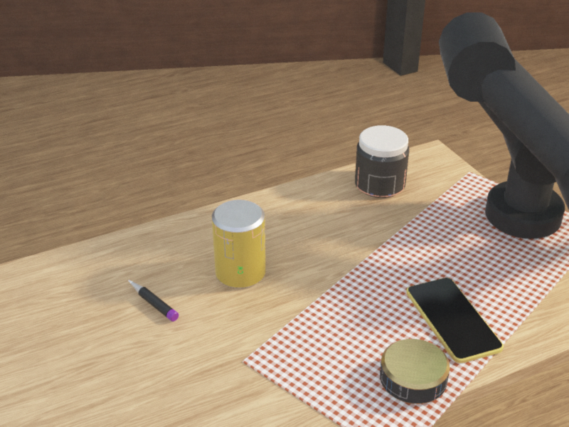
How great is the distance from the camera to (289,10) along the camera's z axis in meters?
3.637

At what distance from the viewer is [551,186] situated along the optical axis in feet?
4.111

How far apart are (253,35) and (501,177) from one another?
1329 millimetres

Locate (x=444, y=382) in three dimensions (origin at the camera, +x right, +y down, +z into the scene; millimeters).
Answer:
(196, 207, 1005)

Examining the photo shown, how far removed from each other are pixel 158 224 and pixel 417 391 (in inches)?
20.40

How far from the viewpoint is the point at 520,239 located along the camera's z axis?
4.172 ft

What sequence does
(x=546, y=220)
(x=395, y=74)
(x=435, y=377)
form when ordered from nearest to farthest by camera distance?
(x=435, y=377) < (x=546, y=220) < (x=395, y=74)

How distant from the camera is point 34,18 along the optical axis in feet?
11.577

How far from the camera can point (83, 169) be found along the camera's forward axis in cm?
307.3

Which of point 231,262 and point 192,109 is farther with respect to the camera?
point 192,109

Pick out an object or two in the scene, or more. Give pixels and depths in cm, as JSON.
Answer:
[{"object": "jar", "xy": [382, 161], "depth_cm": 131.5}, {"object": "marker", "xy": [156, 302], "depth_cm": 114.0}]

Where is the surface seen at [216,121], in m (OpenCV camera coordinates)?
(-0.278, -0.377, 3.356)

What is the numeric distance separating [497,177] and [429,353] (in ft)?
6.921

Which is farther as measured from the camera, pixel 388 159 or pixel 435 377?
pixel 388 159

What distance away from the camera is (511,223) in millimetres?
1263

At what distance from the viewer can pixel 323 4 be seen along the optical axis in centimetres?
363.9

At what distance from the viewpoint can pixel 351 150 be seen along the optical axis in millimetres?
3178

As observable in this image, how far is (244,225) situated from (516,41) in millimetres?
3077
